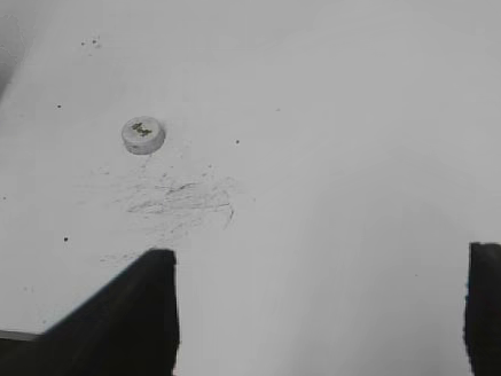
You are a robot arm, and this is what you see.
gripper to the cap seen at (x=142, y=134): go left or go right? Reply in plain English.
To center on the cap seen at (x=142, y=134), the arm must translate left.
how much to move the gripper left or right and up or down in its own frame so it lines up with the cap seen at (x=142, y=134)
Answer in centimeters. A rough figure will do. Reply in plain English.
To line the gripper up with the cap seen at (x=142, y=134) in its own frame, it should move 13 centimeters to the left and 8 centimeters down.
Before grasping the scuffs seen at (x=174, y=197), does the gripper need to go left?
Yes
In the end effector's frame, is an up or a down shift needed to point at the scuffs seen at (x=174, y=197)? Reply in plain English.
In the gripper frame, pointing straight at the scuffs seen at (x=174, y=197) requires the gripper to move down.
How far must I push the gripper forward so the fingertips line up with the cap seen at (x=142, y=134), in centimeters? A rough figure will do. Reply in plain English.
The fingertips would draw level with the cap seen at (x=142, y=134) after a forward move of 30 centimeters.
